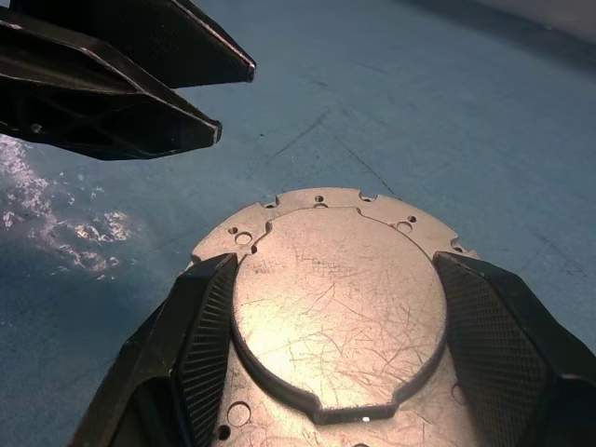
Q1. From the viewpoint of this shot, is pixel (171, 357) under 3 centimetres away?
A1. no

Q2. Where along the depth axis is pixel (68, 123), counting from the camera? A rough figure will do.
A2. 8 centimetres

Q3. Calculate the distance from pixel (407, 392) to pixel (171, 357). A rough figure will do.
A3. 5 centimetres

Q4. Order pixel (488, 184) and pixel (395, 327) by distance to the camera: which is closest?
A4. pixel (395, 327)

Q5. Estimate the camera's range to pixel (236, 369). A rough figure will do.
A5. 9 centimetres

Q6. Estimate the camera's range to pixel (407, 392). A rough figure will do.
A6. 8 centimetres

